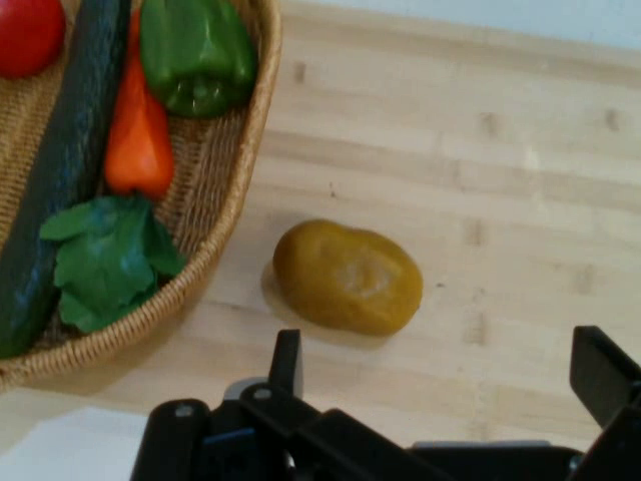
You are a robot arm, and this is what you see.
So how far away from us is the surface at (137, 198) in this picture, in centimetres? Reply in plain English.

Along the camera's viewing axis, the surface at (137, 198) is 37.9 centimetres out.

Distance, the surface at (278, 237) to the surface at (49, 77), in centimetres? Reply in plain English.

The real-world distance between the surface at (278, 237) and the surface at (49, 77) is approximately 20.7 centimetres.

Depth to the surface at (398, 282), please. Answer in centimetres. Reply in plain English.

The camera sees the surface at (398, 282) at a depth of 35.6 centimetres.

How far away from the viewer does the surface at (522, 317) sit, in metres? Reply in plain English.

In camera coordinates, the surface at (522, 317) has a depth of 0.397 metres.

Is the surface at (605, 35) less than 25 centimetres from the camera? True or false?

false

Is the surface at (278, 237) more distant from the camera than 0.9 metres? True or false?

false

